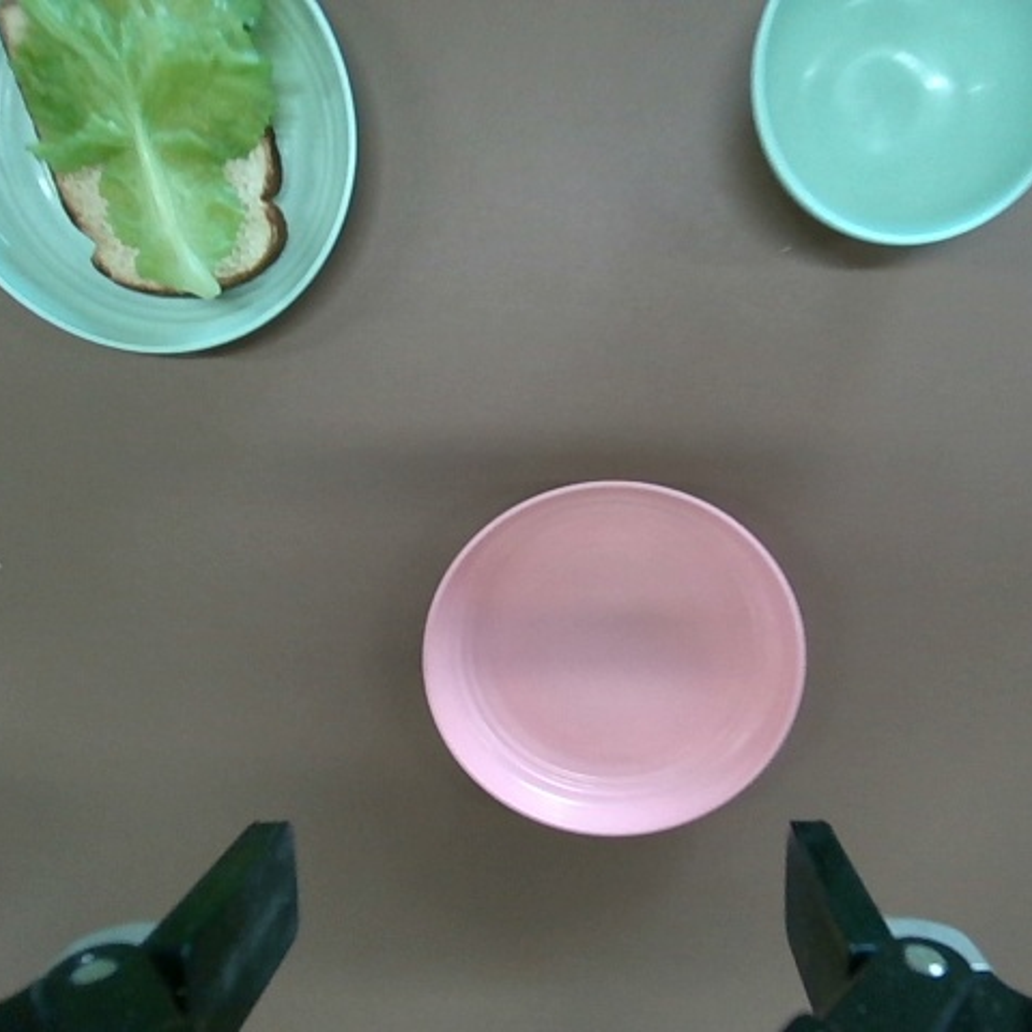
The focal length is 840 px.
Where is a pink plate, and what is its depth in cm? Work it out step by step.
Location: (615, 643)
Edges: (424, 658), (803, 658)
Span in the image = 803 - 424 = 379 px
True span ~ 19.8 cm
Depth = focal length * true span / span in the image = 840 * 19.8 / 379 = 43.9 cm
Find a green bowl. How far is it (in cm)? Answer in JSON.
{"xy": [912, 117], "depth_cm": 38.4}
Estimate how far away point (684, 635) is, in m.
0.455
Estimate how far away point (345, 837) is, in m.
0.487
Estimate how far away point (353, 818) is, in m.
0.484
